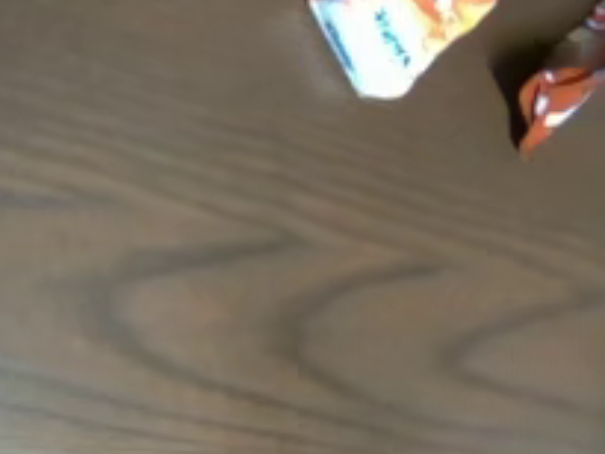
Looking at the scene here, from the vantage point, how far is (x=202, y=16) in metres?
0.407

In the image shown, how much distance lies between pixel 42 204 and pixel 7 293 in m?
0.038

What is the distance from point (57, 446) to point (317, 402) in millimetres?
131

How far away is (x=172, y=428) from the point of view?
415 mm

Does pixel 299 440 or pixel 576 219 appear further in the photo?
pixel 576 219

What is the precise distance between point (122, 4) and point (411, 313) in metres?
0.208

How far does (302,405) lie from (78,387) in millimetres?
114

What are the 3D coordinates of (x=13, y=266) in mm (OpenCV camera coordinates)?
(-115, 16, 367)

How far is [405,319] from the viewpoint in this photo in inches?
19.10

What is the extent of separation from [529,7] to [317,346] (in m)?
0.203

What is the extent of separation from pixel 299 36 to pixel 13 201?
15.0 cm

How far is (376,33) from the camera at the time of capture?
42.4 cm

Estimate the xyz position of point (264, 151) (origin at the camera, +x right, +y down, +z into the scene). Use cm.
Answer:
(-1.9, -3.3, 43.0)

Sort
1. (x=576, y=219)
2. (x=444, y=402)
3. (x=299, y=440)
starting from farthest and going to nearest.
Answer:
1. (x=576, y=219)
2. (x=444, y=402)
3. (x=299, y=440)

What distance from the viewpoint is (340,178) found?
1.494 feet

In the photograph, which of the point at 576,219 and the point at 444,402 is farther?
the point at 576,219

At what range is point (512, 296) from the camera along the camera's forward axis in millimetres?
524

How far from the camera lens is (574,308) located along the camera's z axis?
0.551 meters

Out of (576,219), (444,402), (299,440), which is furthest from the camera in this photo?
(576,219)

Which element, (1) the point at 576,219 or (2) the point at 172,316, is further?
(1) the point at 576,219

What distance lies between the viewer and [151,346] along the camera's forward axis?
1.331 feet

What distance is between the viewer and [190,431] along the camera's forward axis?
16.56 inches

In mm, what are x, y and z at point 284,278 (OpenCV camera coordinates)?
(-10, 24, 442)
